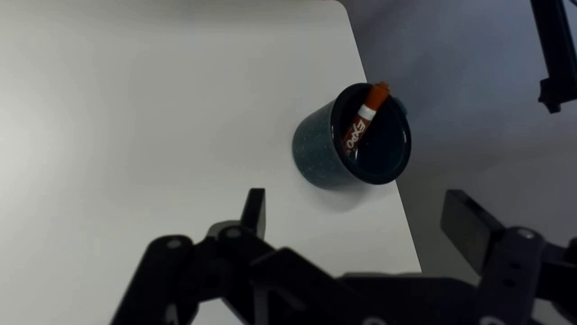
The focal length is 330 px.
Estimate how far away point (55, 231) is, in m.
0.277
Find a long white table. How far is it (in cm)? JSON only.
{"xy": [180, 113], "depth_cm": 33.9}
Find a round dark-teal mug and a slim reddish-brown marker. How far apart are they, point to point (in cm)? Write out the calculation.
Round dark-teal mug: pixel (319, 151), depth: about 33.7 cm
Slim reddish-brown marker: pixel (363, 119), depth: about 33.9 cm
Gap across the image: about 5.6 cm
Depth gap = 33.9 - 33.7 = 0.2 cm
Straight-line distance = sqrt(gap across the image^2 + depth gap^2) = sqrt(5.6^2 + 0.2^2) = 5.6 cm
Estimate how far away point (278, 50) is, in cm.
40.5
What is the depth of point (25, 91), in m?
0.282
